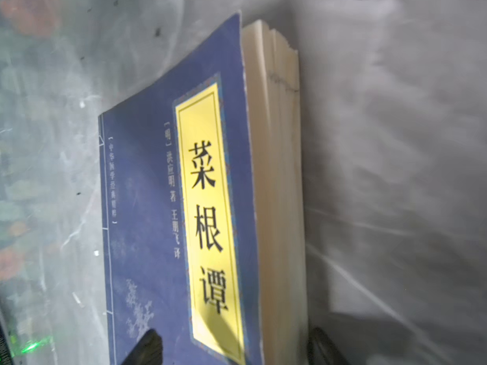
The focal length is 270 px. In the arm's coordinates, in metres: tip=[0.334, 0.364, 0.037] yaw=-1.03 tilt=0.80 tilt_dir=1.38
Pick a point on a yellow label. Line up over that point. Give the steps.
Yellow label: at (212, 270)
Going straight down, the gripper lands at: (227, 342)
Gap right in the image ≈ -0.006 m
Gap up in the image ≈ 0.023 m
Image right, in the arm's axes = (cos(yaw), sin(yaw)) = (cos(-1.03), sin(-1.03)) = (0.515, -0.857)
Image up, in the arm's axes = (-sin(yaw), cos(yaw)) = (0.857, 0.515)
Move = gap right · image right + gap up · image up = -0.006 · (0.515, -0.857) + 0.023 · (0.857, 0.515) = (0.017, 0.017) m
Goal = tip + move = (0.334, 0.364) + (0.017, 0.017) = (0.351, 0.381) m
Distance to move = √(0.017² + 0.017²) = 0.024 m
Lined up already (within 0.02 m)? 0.024 ≥ 0.02, so no
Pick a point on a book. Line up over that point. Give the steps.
Book: at (202, 196)
Going straight down, the gripper lands at: (227, 342)
Gap right in the image ≈ -0.009 m
Gap up in the image ≈ 0.049 m
Image right, in the arm's axes = (cos(yaw), sin(yaw)) = (cos(-1.03), sin(-1.03)) = (0.515, -0.857)
Image up, in the arm's axes = (-sin(yaw), cos(yaw)) = (0.857, 0.515)
Move = gap right · image right + gap up · image up = -0.009 · (0.515, -0.857) + 0.049 · (0.857, 0.515) = (0.037, 0.033) m
Goal = tip + move = (0.334, 0.364) + (0.037, 0.033) = (0.371, 0.397) m
Distance to move = √(0.037² + 0.033²) = 0.050 m
Lined up already (within 0.02 m)? 0.050 ≥ 0.02, so no
